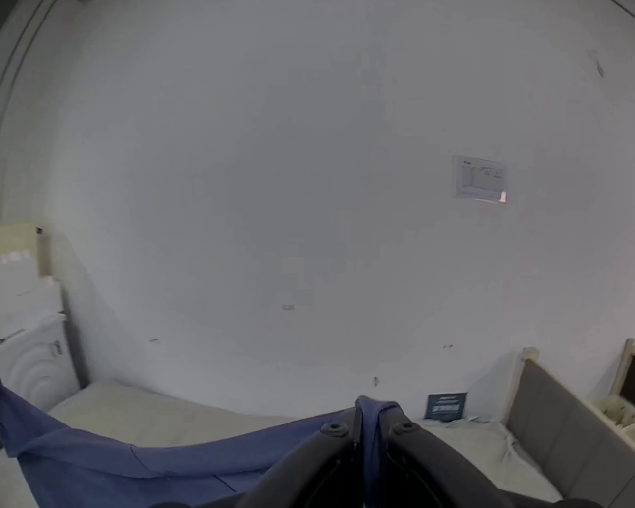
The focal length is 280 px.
What depth would a depth sensor at the camera report for the spot at [591, 384] in cm?
approx. 82.2 centimetres
The spot at [490, 409] is how far from the camera in cm?
approx. 91.9 centimetres
What's the z-distance of the spot at [543, 228] from the camera in cm?
approx. 83.9 centimetres
Work out how far the spot at [490, 409] is from the spot at [468, 362]. Use cm.
approx. 29.0 centimetres
Tell me the distance from the viewpoint to the spot at [392, 82]. Use cm.
approx. 88.7 centimetres
